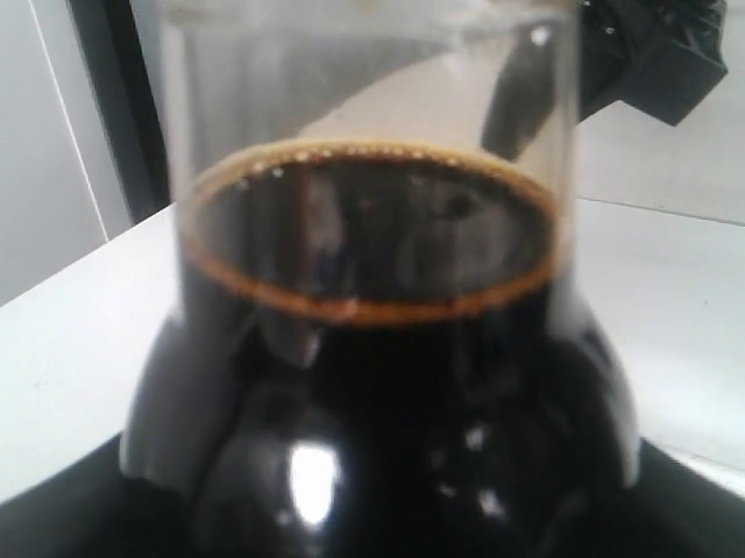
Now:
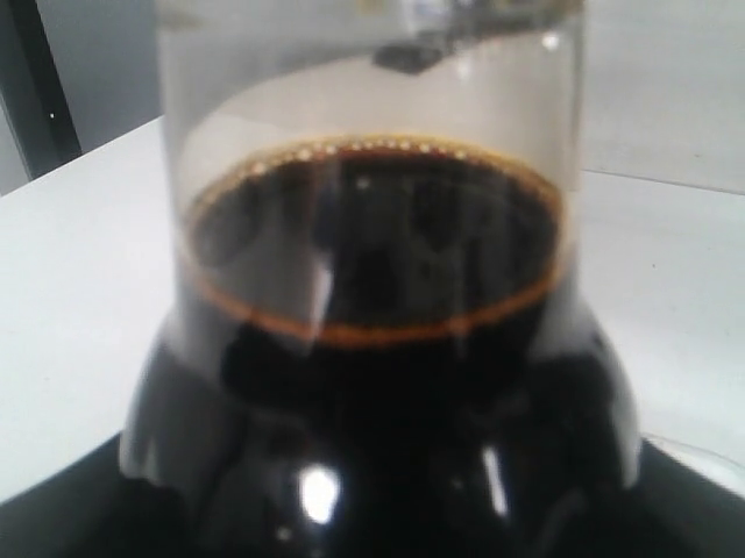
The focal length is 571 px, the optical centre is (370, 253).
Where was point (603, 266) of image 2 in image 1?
[662, 299]
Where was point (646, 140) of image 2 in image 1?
[705, 176]
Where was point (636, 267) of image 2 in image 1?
[693, 301]
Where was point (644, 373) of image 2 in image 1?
[697, 398]
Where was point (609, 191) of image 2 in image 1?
[668, 226]
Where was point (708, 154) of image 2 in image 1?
out of view
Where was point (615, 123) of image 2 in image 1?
[675, 159]
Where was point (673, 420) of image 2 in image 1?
[722, 440]
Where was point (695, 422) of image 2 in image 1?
[742, 443]
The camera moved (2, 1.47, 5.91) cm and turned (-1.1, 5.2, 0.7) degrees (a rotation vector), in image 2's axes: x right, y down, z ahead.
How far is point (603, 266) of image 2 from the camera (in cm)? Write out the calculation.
In image 1: (662, 299)
Lens distortion: small
Without the rotation = (662, 299) rotated by (1.1, -5.2, -0.7) degrees = (599, 283)
Parallax in y = 283 - 266 = 17 px
Pixels from centre = 283 - 253 = 30 px
Depth = (focal length * move down - pixels from centre * move ahead) / parallax = (571 * 1.47 - 30 * 5.91) / 17 = (839.37 - 177.3) / 17 = 662.07 / 17 = 38.9 cm
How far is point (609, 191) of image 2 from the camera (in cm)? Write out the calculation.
In image 1: (668, 226)
Lens distortion: small
Without the rotation = (668, 226) rotated by (1.1, -5.2, -0.7) degrees = (605, 213)
Parallax in y = 213 - 191 = 22 px
Pixels from centre = 213 - 253 = -40 px
Depth = (focal length * move down - pixels from centre * move ahead) / parallax = (571 * 1.47 - (-40) * 5.91) / 22 = (839.37 - (-236.4)) / 22 = 1075.77 / 22 = 48.9 cm
